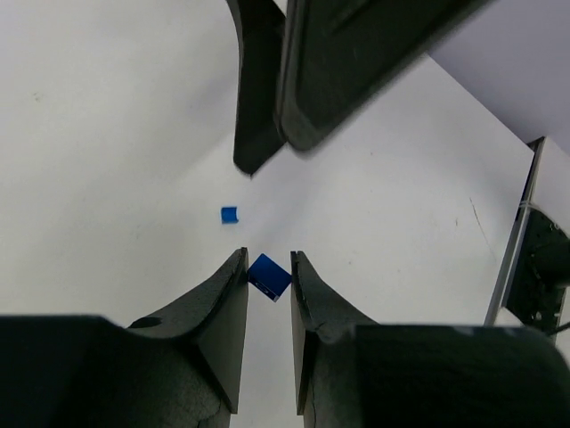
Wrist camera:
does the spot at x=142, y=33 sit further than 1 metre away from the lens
No
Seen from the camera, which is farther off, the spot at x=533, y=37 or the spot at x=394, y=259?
The spot at x=533, y=37
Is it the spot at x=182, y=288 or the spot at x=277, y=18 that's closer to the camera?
The spot at x=277, y=18
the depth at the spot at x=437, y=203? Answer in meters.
0.489 metres
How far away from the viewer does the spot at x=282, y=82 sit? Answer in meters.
0.097 metres
